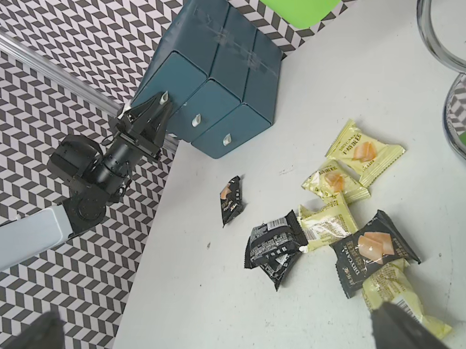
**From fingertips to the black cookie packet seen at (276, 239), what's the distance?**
about 0.311m

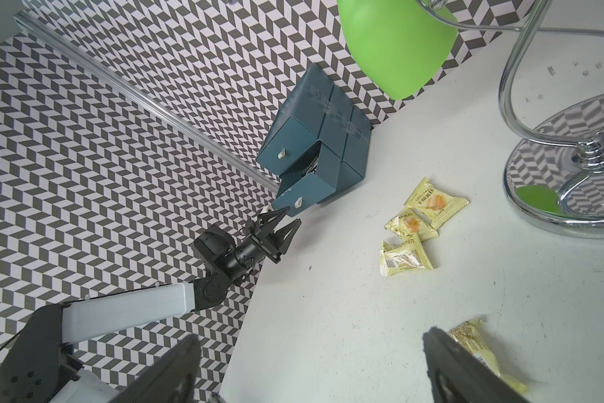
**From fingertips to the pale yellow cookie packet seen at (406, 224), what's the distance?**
about 0.302m

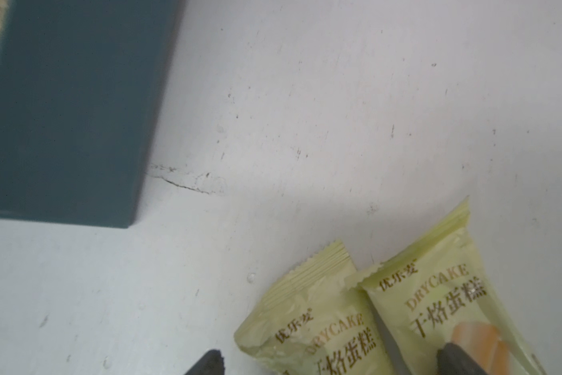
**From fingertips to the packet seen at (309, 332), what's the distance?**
about 0.010m

